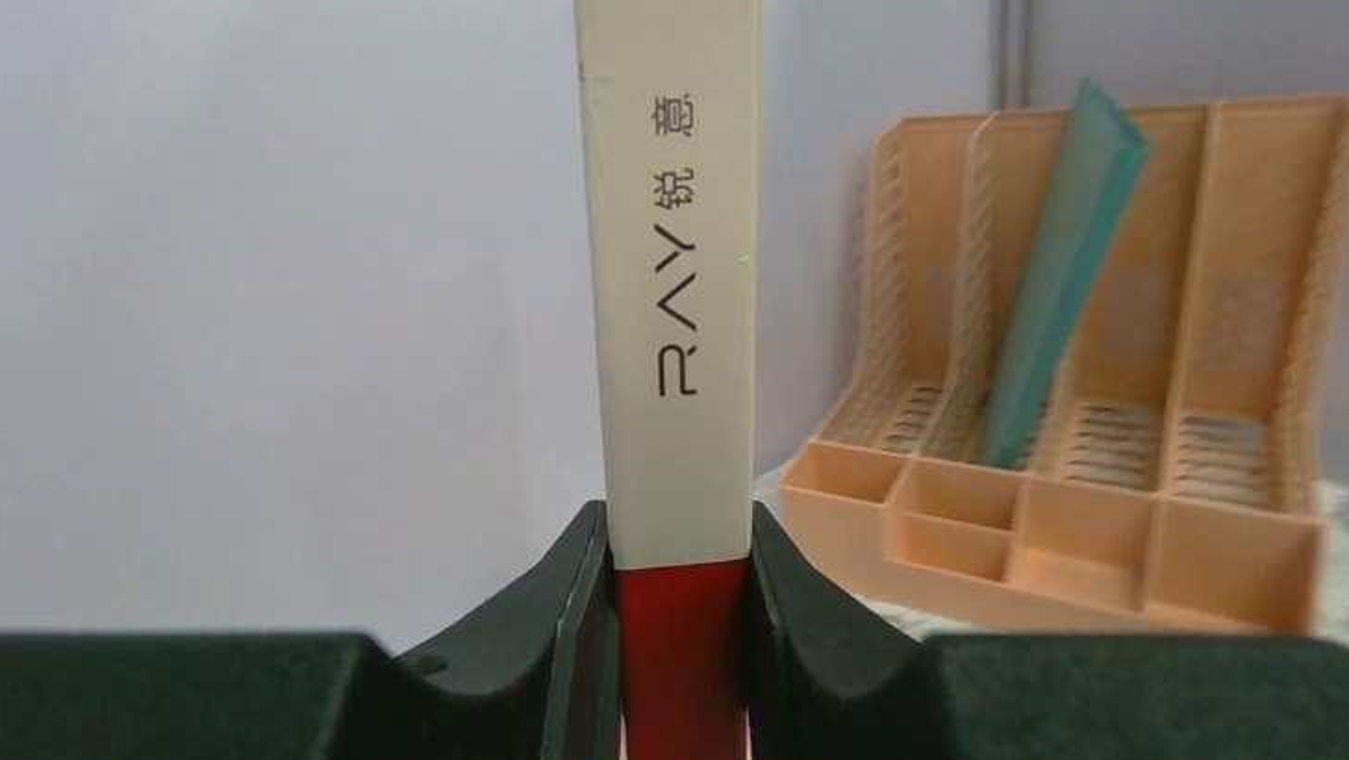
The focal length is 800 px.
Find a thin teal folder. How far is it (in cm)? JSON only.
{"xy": [1101, 158], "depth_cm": 47.2}
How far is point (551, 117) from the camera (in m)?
0.534
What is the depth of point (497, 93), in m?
0.508
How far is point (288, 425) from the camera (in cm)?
50.3
